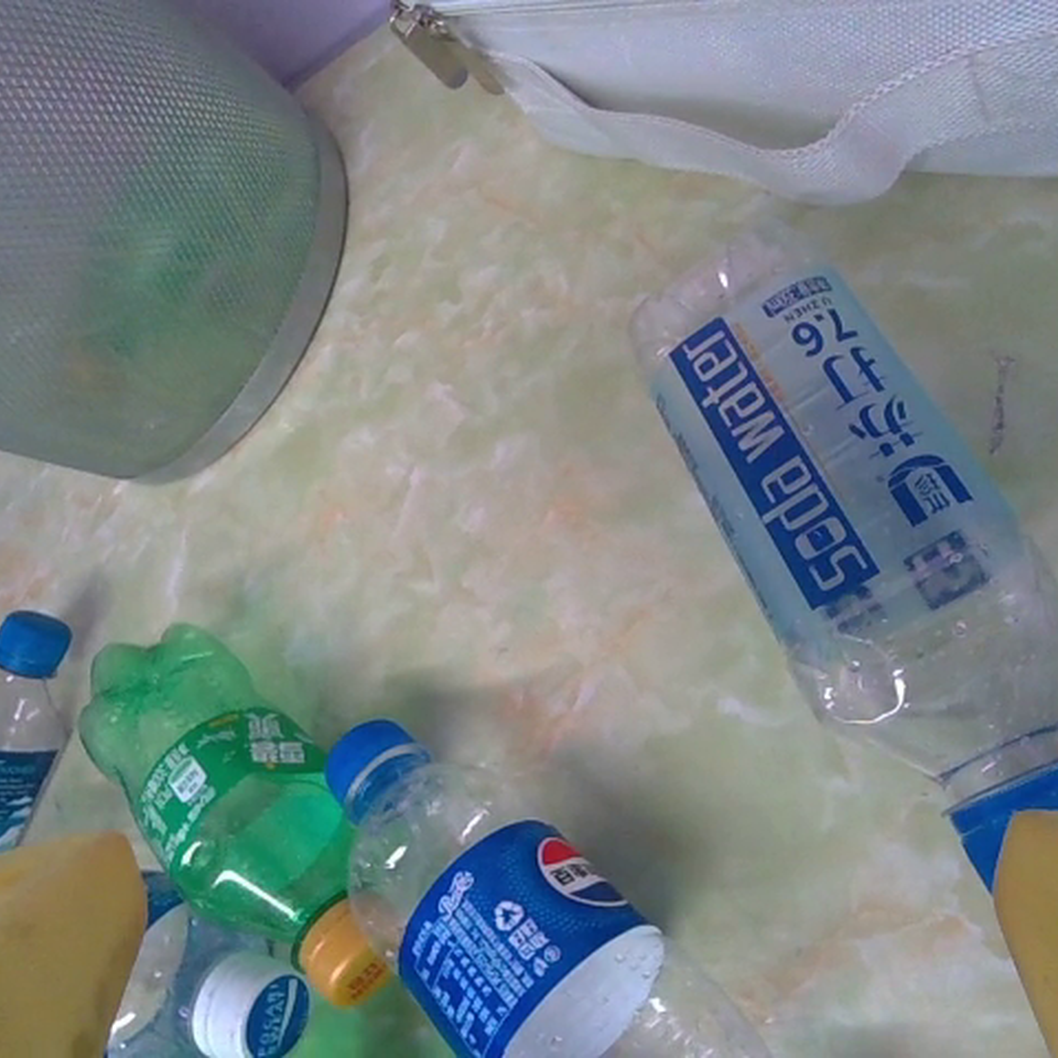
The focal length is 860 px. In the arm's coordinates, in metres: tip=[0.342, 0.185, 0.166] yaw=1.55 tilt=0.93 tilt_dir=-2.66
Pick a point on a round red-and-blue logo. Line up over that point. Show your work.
Round red-and-blue logo: at (583, 869)
Going straight down, the gripper lands at: (901, 844)
Gap right in the image ≈ -0.073 m
Gap up in the image ≈ -0.005 m
Image right, in the arm's axes = (cos(yaw), sin(yaw)) = (cos(1.55), sin(1.55)) = (0.021, 1.000)
Image up, in the arm's axes = (-sin(yaw), cos(yaw)) = (-1.000, 0.021)
Move = gap right × image right + gap up × image up = -0.073 × (0.021, 1.000) + (-0.005) × (-1.000, 0.021) = (0.003, -0.073) m
Target = tip + move = (0.342, 0.185) + (0.003, -0.073) = (0.345, 0.112) m
Length of the move = √(0.003² + (-0.073)²) = 0.073 m
Lined up before moving (within 0.02 m)? 0.073 ≥ 0.02, so no
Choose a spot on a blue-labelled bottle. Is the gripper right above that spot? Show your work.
Blue-labelled bottle: at (845, 505)
Going straight down, the gripper lands at: (901, 844)
Gap right in the image ≈ 0.012 m (measured in the arm's xy plane; from this camera angle, the point appears left of the landing spot)
Gap up in the image ≈ 0.068 m
Image right, in the arm's axes = (cos(yaw), sin(yaw)) = (cos(1.55), sin(1.55)) = (0.021, 1.000)
Image up, in the arm's axes = (-sin(yaw), cos(yaw)) = (-1.000, 0.021)
Move = gap right × image right + gap up × image up = 0.012 × (0.021, 1.000) + 0.068 × (-1.000, 0.021) = (-0.068, 0.013) m
Target = tip + move = (0.342, 0.185) + (-0.068, 0.013) = (0.274, 0.198) m
Length of the move = √((-0.068)² + 0.013²) = 0.069 m
Lined up (within 0.02 m)? 0.069 ≥ 0.02, so no
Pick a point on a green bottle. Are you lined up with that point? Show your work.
Green bottle: at (225, 807)
Going straight down, the gripper lands at: (901, 844)
Gap right in the image ≈ -0.184 m
Gap up in the image ≈ 0.014 m
Image right, in the arm's axes = (cos(yaw), sin(yaw)) = (cos(1.55), sin(1.55)) = (0.021, 1.000)
Image up, in the arm's axes = (-sin(yaw), cos(yaw)) = (-1.000, 0.021)
Move = gap right × image right + gap up × image up = -0.184 × (0.021, 1.000) + 0.014 × (-1.000, 0.021) = (-0.018, -0.184) m
Target = tip + move = (0.342, 0.185) + (-0.018, -0.184) = (0.324, 0.001) m
Length of the move = √((-0.018)² + (-0.184)²) = 0.185 m
Lined up (within 0.02 m)? 0.185 ≥ 0.02, so no
